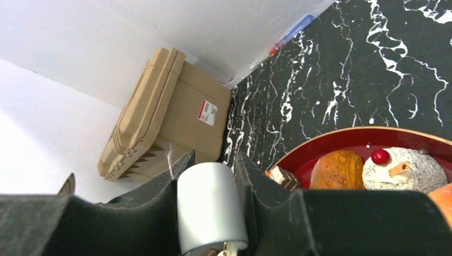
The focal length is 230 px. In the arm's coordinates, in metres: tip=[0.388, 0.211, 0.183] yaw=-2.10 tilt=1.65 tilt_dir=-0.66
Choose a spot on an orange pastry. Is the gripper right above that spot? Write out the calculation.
Orange pastry: pixel (336, 174)
Where the gripper would land: (367, 223)
Error right in the image ≈ 0.006 m (measured parallel to the ground, though from here the point appears left of the landing spot)
Error up in the image ≈ 0.041 m
Image right, in the arm's axes = (cos(yaw), sin(yaw)) = (cos(-2.10), sin(-2.10)) = (-0.505, -0.863)
Image up, in the arm's axes = (-sin(yaw), cos(yaw)) = (0.863, -0.505)
Move = error right × image right + error up × image up = 0.006 × (-0.505, -0.863) + 0.041 × (0.863, -0.505) = (0.032, -0.026) m
Target = tip + move = (0.388, 0.211) + (0.032, -0.026) = (0.420, 0.185) m
Length of the move = √(0.032² + (-0.026)²) = 0.041 m
Lined up (within 0.02 m)? 0.041 ≥ 0.02, so no
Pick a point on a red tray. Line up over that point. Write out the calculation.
Red tray: pixel (352, 138)
Where the gripper would land: (367, 223)
Error right in the image ≈ 0.035 m (measured parallel to the ground, though from here the point appears left of the landing spot)
Error up in the image ≈ 0.074 m
Image right, in the arm's axes = (cos(yaw), sin(yaw)) = (cos(-2.10), sin(-2.10)) = (-0.505, -0.863)
Image up, in the arm's axes = (-sin(yaw), cos(yaw)) = (0.863, -0.505)
Move = error right × image right + error up × image up = 0.035 × (-0.505, -0.863) + 0.074 × (0.863, -0.505) = (0.046, -0.068) m
Target = tip + move = (0.388, 0.211) + (0.046, -0.068) = (0.434, 0.143) m
Length of the move = √(0.046² + (-0.068)²) = 0.082 m
Already lined up (within 0.02 m)? 0.082 ≥ 0.02, so no
